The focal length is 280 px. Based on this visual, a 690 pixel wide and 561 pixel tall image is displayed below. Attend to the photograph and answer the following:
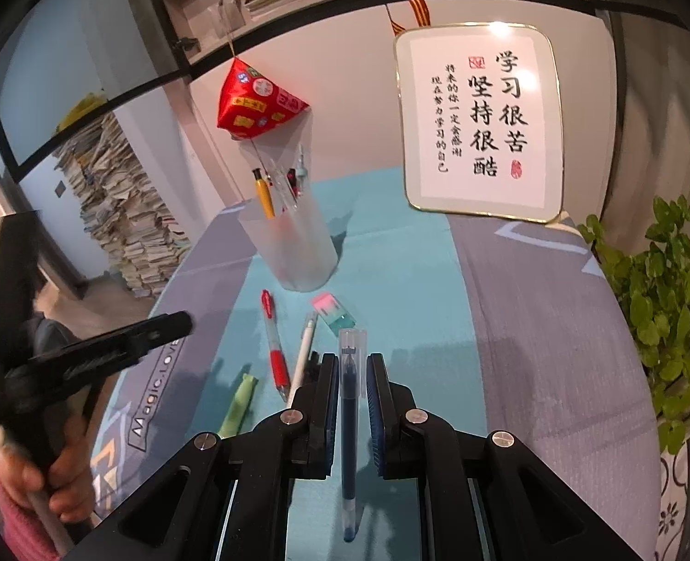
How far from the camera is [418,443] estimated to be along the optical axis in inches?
2.72

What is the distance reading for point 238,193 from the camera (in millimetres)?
770

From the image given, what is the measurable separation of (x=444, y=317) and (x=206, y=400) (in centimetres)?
23.2

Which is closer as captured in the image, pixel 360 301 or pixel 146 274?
pixel 360 301

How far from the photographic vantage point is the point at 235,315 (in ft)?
0.994

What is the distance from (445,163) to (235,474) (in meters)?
0.333

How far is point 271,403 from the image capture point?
214 mm

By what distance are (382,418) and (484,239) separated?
250 millimetres

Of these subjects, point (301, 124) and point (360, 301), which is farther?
point (301, 124)

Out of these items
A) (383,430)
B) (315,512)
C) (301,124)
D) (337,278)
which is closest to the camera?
(383,430)

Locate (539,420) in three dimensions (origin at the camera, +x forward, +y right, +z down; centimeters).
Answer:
(14.0, 13.0, 9.3)

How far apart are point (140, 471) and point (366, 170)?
0.719 meters

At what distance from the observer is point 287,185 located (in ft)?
0.729

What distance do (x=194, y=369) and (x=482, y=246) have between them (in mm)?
328

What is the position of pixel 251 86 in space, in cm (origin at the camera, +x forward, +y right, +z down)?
(45.2, -19.1, -39.3)

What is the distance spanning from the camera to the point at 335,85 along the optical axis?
1.683ft

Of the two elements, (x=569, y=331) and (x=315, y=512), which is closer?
(x=315, y=512)

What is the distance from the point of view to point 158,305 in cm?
36.8

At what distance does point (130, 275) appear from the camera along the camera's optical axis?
1.309m

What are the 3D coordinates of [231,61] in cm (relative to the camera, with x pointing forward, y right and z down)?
(47.7, -26.8, -51.4)

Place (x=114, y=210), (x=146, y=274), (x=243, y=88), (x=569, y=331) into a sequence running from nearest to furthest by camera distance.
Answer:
(x=569, y=331) < (x=243, y=88) < (x=114, y=210) < (x=146, y=274)

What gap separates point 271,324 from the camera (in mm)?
278

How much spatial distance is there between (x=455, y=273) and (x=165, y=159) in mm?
792
